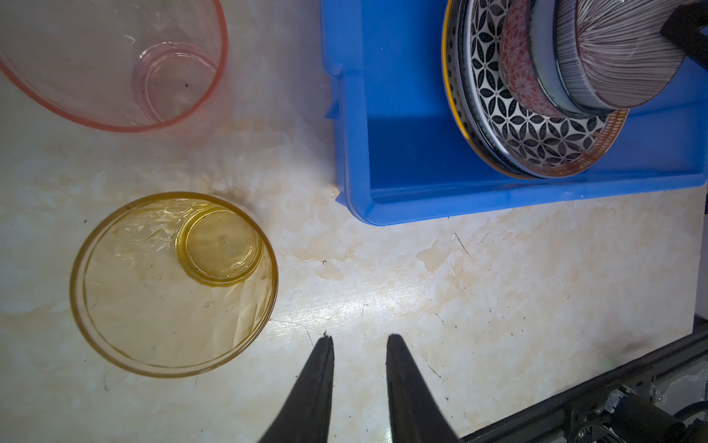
Q: Estimate depth: the red floral bowl at (517, 72). (Unit: centimeters) Return JSON.
A: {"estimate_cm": 19.1}
Q: vertical distance from gripper axis to the red floral bowl at (517, 72) (end-effector frame) (centimeters)? Return JSON. Positive means up.
A: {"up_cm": 9.1}
Q: Would a 5.9 cm advance of the TCP along its approach vector fall short of the translucent amber plastic tumbler at (172, 283)? Return JSON.
A: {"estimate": true}
Q: Compute the x-y correction (gripper frame, no approach) needed to point the gripper at the translucent pink plastic tumbler at (111, 61). (Unit: centimeters) Return JSON. Count right and up as positive.
A: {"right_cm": -16.8, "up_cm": 9.8}
